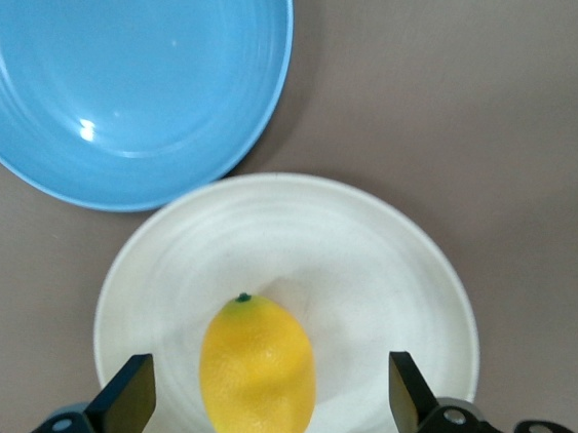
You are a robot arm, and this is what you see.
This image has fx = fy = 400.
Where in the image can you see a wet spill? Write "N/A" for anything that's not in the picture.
N/A

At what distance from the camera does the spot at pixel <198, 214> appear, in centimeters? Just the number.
21.7

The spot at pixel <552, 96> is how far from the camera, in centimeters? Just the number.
21.1

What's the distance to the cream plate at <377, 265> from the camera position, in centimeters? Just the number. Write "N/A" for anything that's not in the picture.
22.0

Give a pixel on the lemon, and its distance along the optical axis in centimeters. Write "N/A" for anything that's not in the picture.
<258, 371>, 19.2 centimetres

